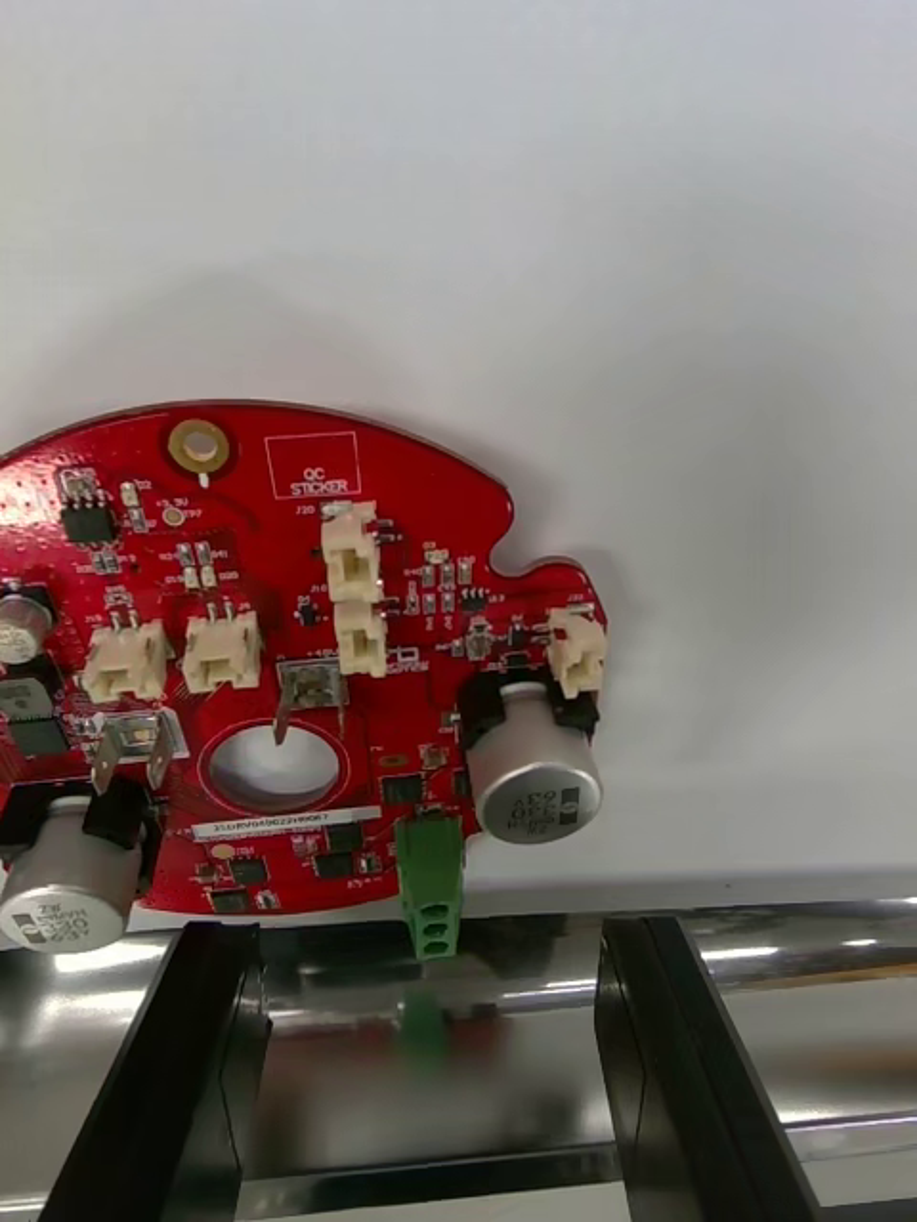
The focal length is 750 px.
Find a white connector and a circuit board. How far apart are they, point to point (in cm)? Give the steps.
White connector: at (211, 655), depth ≈ 8.5 cm
Circuit board: at (239, 527), depth ≈ 8.3 cm
Difference across the image ≈ 1.5 cm
Depth difference = 8.5 - 8.3 = 0.2 cm
Straight-line distance = √(difference across the image² + depth difference²) = √(1.5² + 0.2²) = 1.5 cm
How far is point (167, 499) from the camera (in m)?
0.080
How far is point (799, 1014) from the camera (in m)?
0.132
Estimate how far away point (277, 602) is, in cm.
9.0
